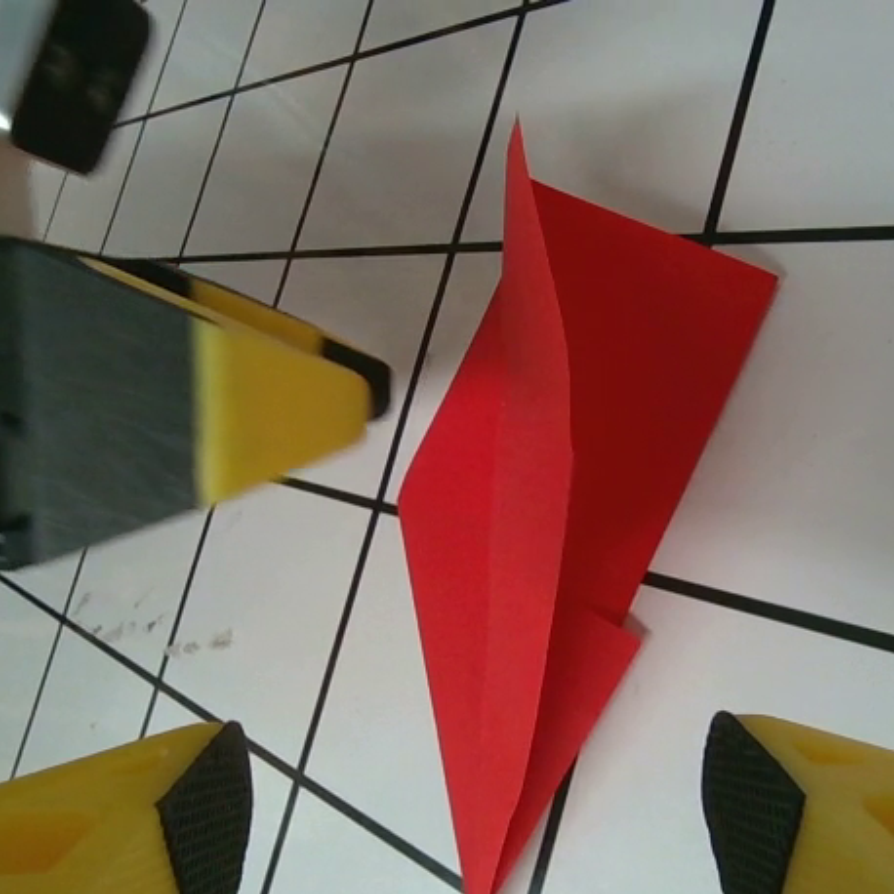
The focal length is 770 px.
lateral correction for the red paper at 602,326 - Right
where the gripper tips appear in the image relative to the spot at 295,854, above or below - Above
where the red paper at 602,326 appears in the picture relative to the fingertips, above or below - Above
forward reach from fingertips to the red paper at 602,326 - 0.162m
